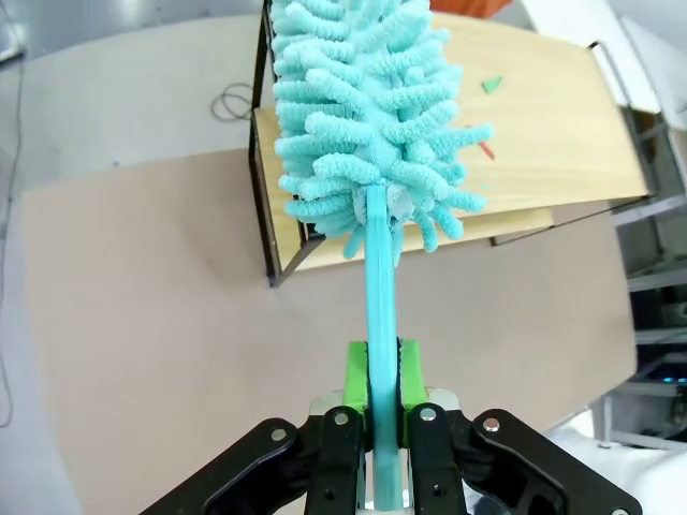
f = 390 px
How far away does pixel [193, 384] sit from the point where this was shot in inches?
20.4 inches.

How far away does pixel [308, 98] sit from the point where this was shot in inches?
5.3 inches.

How far away does pixel [550, 94] sit from the point where this was shot in inches?
12.8 inches.

How far away does pixel [653, 293] sit from the point where this was shot in inches?
75.8 inches.

How far away does pixel [578, 241] sit from the point where this was shot in inches?
29.1 inches.

How far away does pixel [637, 77] sit from the point where this was shot in inches?
38.6 inches.

How far into the scene is pixel [391, 443], counting from the camera in inches?
4.7 inches.

